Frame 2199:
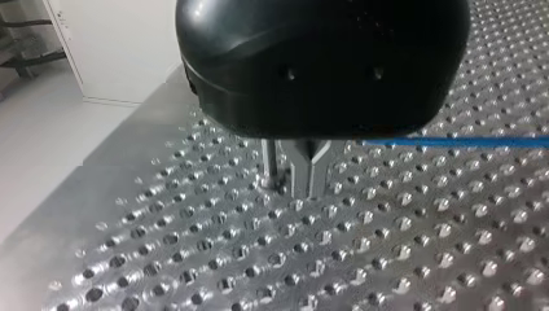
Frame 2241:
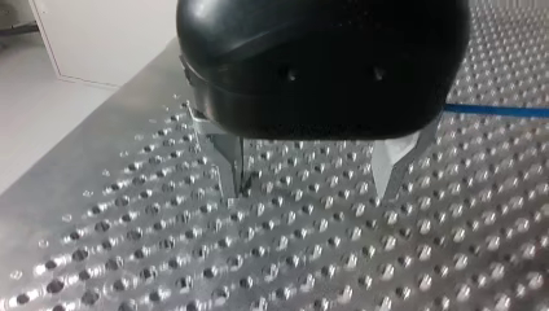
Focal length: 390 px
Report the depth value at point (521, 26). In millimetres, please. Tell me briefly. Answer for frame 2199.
Point (521, 26) sits about 413 millimeters away.

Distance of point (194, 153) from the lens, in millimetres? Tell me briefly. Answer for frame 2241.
The camera is 279 millimeters from point (194, 153).

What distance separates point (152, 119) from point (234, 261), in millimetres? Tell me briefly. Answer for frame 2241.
Close to 146 millimeters.

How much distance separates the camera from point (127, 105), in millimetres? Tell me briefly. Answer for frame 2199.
Point (127, 105) sits about 1650 millimeters away.

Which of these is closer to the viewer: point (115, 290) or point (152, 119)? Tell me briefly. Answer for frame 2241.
Looks like point (115, 290).

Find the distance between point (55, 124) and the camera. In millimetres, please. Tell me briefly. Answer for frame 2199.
Close to 1573 millimeters.

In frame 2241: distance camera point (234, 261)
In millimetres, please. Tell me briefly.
217 millimeters, roughly.

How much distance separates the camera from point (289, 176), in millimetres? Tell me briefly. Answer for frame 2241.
Somewhere near 267 millimeters.

